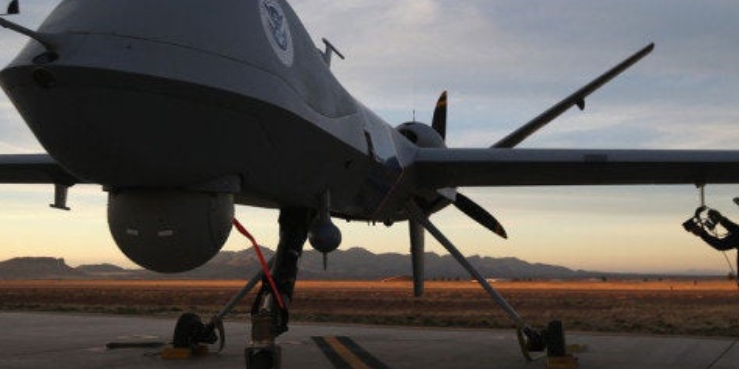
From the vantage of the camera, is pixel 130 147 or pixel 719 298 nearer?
pixel 130 147

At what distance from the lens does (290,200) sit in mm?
7092

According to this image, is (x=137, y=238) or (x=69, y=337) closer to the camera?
(x=137, y=238)

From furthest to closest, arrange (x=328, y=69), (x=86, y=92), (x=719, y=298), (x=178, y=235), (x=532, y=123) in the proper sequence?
(x=719, y=298) → (x=532, y=123) → (x=328, y=69) → (x=178, y=235) → (x=86, y=92)

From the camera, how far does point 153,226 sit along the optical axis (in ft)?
18.0

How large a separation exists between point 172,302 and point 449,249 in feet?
87.5

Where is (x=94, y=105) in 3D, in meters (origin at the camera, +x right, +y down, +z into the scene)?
(-1.70, -0.49, 4.46)

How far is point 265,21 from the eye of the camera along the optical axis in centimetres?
559

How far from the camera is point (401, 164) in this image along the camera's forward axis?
9.39 meters

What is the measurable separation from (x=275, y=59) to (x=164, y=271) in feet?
6.16

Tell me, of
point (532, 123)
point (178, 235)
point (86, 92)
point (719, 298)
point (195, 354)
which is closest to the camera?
point (86, 92)

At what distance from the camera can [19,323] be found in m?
16.8

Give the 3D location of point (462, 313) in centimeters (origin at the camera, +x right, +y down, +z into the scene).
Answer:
(299, 417, 2307)

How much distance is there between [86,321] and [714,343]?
45.4 feet

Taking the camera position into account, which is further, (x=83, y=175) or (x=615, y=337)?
(x=615, y=337)

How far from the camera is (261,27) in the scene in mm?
5454

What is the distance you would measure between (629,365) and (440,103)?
19.0 feet

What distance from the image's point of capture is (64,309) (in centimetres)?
2359

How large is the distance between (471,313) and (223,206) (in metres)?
18.4

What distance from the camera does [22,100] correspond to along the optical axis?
180 inches

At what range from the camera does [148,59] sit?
4.55 metres

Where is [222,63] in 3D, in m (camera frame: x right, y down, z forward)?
(-1.00, -0.83, 4.91)

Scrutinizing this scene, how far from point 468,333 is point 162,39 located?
10.4 metres
